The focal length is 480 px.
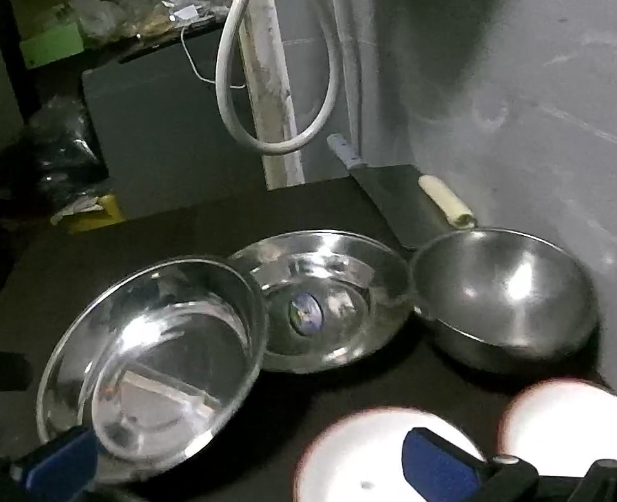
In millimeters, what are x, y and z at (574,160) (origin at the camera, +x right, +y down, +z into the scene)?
(175, -64, 278)

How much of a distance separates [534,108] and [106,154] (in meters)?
1.029

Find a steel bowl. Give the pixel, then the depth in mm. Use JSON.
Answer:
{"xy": [505, 300], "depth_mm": 309}

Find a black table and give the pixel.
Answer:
(295, 219)

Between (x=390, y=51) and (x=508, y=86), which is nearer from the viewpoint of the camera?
(x=508, y=86)

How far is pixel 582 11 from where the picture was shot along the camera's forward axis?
22.6 centimetres

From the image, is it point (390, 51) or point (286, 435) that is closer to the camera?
point (286, 435)

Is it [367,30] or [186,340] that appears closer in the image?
[186,340]

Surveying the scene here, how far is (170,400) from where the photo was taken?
10.14 inches

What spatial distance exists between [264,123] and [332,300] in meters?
0.496

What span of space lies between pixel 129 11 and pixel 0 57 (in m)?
0.559

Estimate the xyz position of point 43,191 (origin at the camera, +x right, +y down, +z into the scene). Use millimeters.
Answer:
(-936, -238, 1526)

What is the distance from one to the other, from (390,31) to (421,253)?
33.6 centimetres

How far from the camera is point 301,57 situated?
0.713 metres

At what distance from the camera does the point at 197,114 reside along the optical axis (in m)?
1.094

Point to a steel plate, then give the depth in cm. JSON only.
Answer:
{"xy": [150, 367], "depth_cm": 28.1}

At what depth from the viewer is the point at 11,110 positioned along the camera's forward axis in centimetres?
164.1

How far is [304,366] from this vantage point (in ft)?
0.916

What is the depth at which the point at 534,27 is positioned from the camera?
0.277 metres

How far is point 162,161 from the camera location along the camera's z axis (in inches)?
44.57
